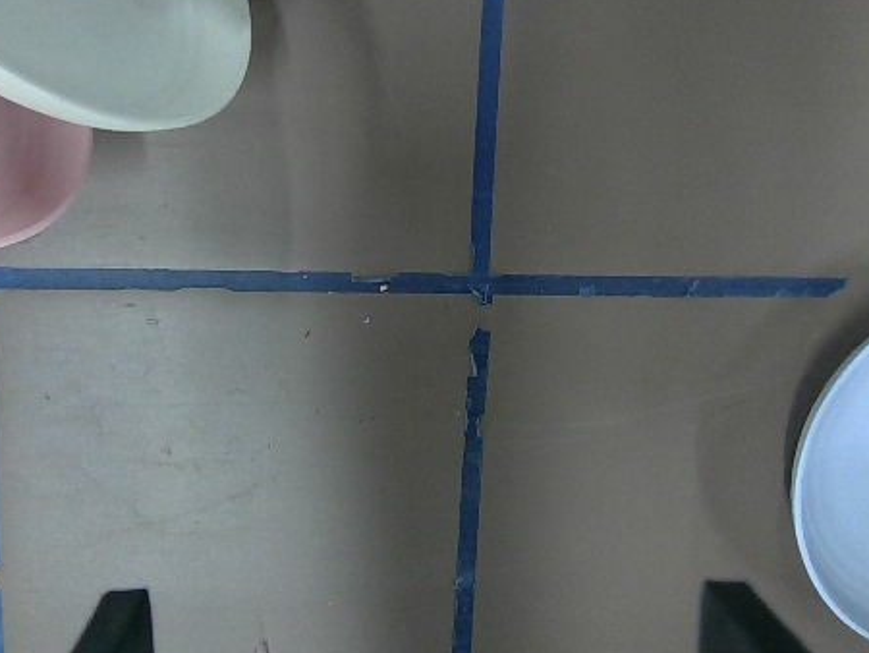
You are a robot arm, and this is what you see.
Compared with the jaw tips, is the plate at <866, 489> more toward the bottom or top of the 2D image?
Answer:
The plate at <866, 489> is closer to the top edge than the jaw tips.
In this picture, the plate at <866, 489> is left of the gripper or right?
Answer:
For the plate at <866, 489>, it's right.
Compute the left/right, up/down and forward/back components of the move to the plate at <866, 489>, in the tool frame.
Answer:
It's 25.8 cm right, 8.5 cm down and 30.6 cm forward.
